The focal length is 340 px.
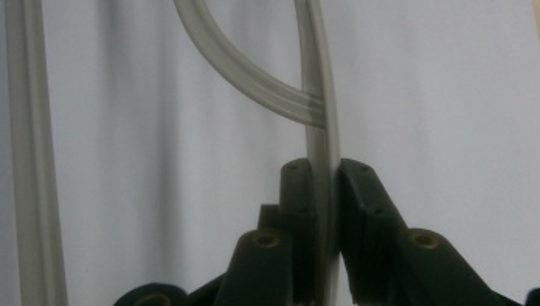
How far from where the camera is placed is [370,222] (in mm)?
70

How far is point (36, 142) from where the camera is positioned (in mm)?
165

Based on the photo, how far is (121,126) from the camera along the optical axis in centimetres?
18.3

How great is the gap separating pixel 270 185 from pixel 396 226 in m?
0.141

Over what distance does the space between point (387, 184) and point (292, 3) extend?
0.479 feet

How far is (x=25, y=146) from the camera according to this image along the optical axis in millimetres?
161

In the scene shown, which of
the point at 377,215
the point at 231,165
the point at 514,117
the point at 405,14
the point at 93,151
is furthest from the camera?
the point at 514,117

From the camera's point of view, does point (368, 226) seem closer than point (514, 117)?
Yes

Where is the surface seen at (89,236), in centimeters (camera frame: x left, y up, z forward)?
(8.7, -4.1, 16.7)

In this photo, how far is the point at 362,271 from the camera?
7.4cm

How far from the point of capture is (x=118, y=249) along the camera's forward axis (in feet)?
0.561

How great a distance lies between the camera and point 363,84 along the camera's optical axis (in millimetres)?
252

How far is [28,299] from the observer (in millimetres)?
148

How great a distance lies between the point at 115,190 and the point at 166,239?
0.036m

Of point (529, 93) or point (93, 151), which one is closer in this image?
point (93, 151)

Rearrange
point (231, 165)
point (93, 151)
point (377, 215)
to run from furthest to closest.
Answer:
point (231, 165)
point (93, 151)
point (377, 215)

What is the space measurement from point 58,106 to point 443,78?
0.283 meters

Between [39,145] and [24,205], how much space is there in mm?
29

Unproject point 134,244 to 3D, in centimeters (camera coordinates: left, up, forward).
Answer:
(6.8, -4.7, 17.4)

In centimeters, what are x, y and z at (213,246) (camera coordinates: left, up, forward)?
(3.1, -5.2, 18.8)

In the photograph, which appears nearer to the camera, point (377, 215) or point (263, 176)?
point (377, 215)

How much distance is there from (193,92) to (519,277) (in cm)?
31.1

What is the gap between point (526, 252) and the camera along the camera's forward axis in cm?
28.7
